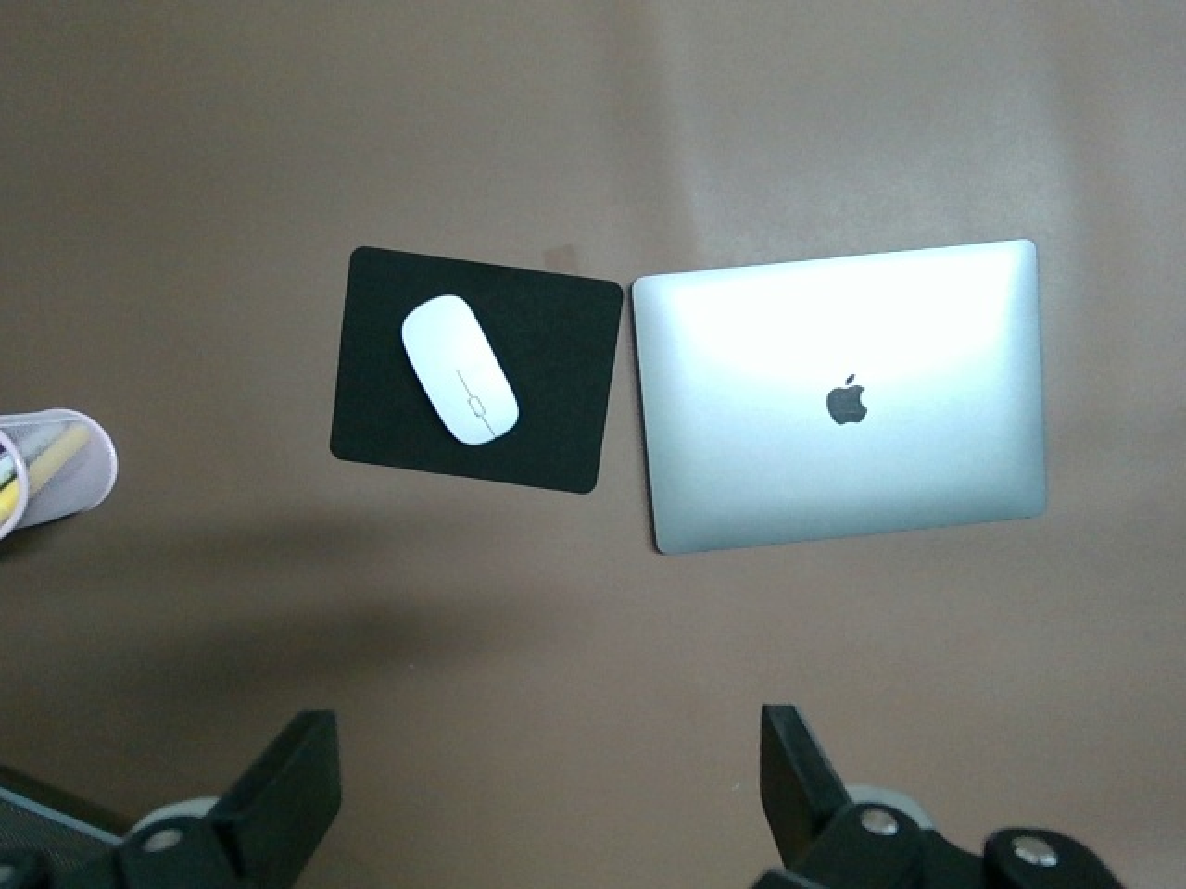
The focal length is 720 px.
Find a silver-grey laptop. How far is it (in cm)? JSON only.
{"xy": [845, 397], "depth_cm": 54.1}
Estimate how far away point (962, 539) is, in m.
0.559
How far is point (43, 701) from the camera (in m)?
0.569
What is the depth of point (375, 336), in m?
0.538
